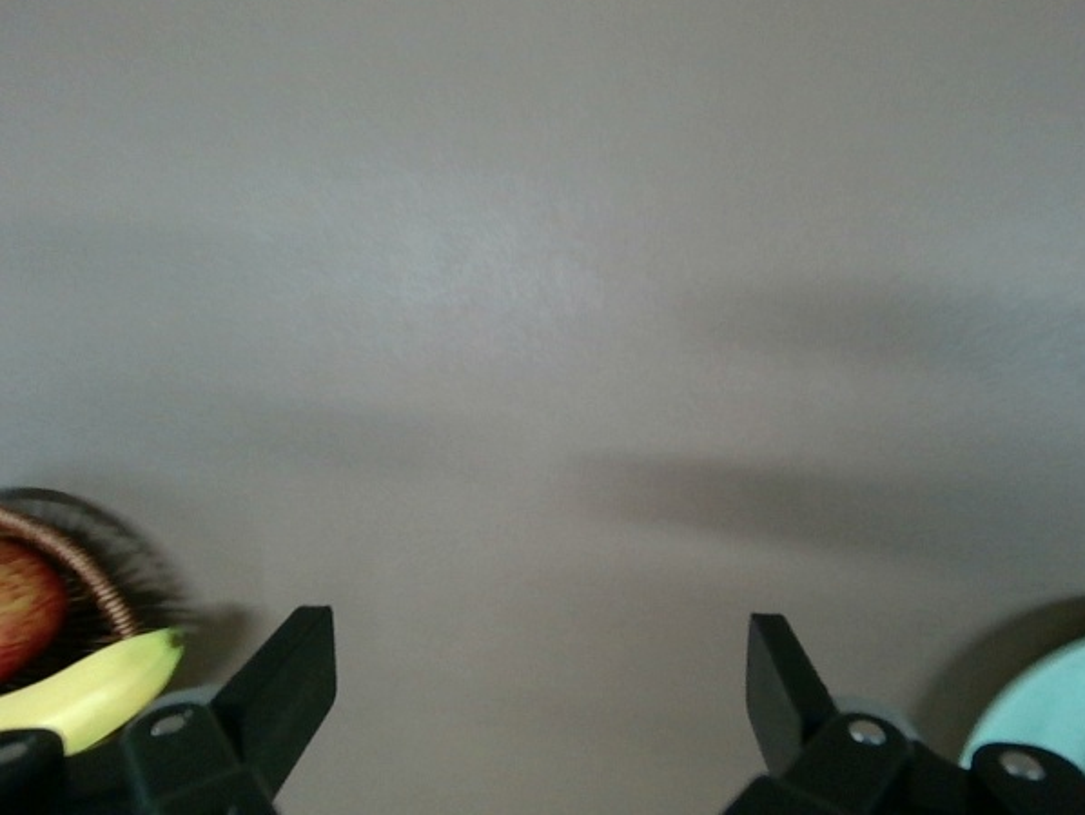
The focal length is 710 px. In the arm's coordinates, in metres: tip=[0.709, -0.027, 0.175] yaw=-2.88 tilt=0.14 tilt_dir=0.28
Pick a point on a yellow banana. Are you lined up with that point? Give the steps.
Yellow banana: pixel (98, 692)
Spot straight below the gripper: (616, 481)
Offset right in the picture: about -0.237 m
Offset up in the picture: about -0.091 m
Picture right, in the arm's axes = (cos(yaw), sin(yaw)) = (cos(-2.88), sin(-2.88)) = (-0.966, -0.259)
Picture up, in the arm's axes = (-sin(yaw), cos(yaw)) = (0.259, -0.966)
Move = offset right * picture right + offset up * picture up = -0.237 * (-0.966, -0.259) + (-0.091) * (0.259, -0.966) = (0.205, 0.149) m
Target = tip + move = (0.709, -0.027) + (0.205, 0.149) = (0.914, 0.122) m
Length of the move = sqrt(0.205^2 + 0.149^2) = 0.253 m
Lined up (within 0.02 m)? 0.253 >= 0.02, so no
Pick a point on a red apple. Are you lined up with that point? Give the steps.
Red apple: pixel (33, 598)
Spot straight below the gripper: (616, 481)
Offset right in the picture: about -0.289 m
Offset up in the picture: about -0.056 m
Picture right, in the arm's axes = (cos(yaw), sin(yaw)) = (cos(-2.88), sin(-2.88)) = (-0.966, -0.259)
Picture up, in the arm's axes = (-sin(yaw), cos(yaw)) = (0.259, -0.966)
Move = offset right * picture right + offset up * picture up = -0.289 * (-0.966, -0.259) + (-0.056) * (0.259, -0.966) = (0.265, 0.129) m
Target = tip + move = (0.709, -0.027) + (0.265, 0.129) = (0.974, 0.102) m
Length of the move = sqrt(0.265^2 + 0.129^2) = 0.295 m
Lined up (within 0.02 m)? 0.295 >= 0.02, so no
